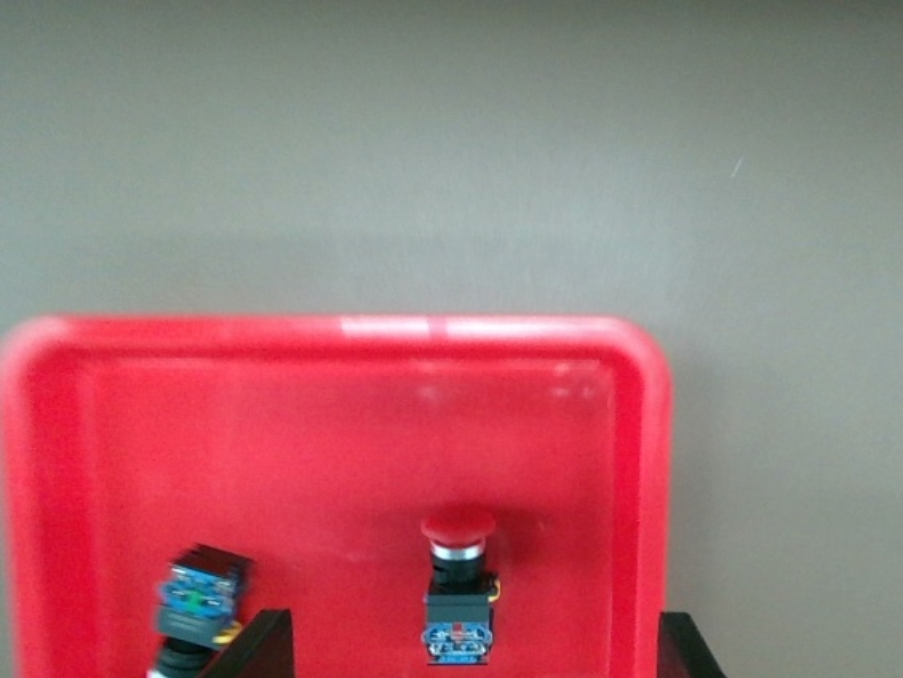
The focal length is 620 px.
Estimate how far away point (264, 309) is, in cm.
33.1
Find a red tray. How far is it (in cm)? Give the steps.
Location: (293, 443)
Opposite edges: (10, 538), (664, 543)
Apparent size = sqrt((664 - 10)**2 + (543 - 538)**2) = 654 px
Real size ~ 32.8 cm
Distance from the camera = focal length * real size / apparent size = 620 * 32.8 / 654 = 31.1 cm
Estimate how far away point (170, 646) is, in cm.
31.9
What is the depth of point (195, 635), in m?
0.315
